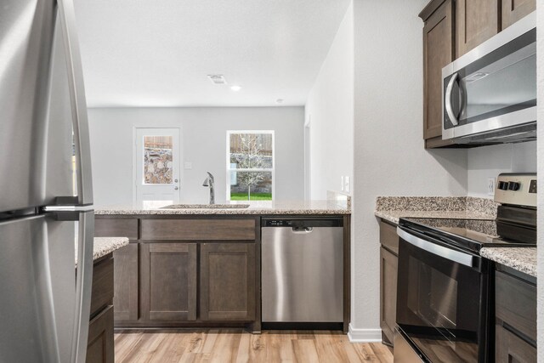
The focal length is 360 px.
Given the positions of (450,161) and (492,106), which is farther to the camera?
(450,161)

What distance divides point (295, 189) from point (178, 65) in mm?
3135

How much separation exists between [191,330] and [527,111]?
2.39m

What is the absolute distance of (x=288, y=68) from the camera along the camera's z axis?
3992 mm

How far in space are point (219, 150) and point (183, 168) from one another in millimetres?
733

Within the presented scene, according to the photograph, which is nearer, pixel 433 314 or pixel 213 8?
pixel 433 314

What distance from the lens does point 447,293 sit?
1394 mm

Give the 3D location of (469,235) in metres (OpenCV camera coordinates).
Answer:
(0.74, 0.20, 1.34)

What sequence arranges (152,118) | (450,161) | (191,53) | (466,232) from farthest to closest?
1. (152,118)
2. (191,53)
3. (450,161)
4. (466,232)

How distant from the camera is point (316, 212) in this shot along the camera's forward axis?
2.47 meters

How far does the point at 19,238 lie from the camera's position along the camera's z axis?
531 mm

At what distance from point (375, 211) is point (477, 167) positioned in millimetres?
691

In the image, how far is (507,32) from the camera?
56.7 inches

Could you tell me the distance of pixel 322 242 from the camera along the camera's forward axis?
98.1 inches

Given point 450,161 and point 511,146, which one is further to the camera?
point 450,161

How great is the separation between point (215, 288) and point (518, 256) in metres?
1.92

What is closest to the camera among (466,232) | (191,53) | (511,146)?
(466,232)

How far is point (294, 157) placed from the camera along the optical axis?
6.30 metres

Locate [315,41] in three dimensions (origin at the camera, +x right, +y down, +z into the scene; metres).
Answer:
(0.39, -1.26, 3.19)

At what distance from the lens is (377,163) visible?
2396mm

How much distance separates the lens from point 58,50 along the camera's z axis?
592 millimetres

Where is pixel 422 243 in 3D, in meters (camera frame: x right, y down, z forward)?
(0.66, 0.27, 1.56)

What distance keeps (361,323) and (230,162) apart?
4.41m
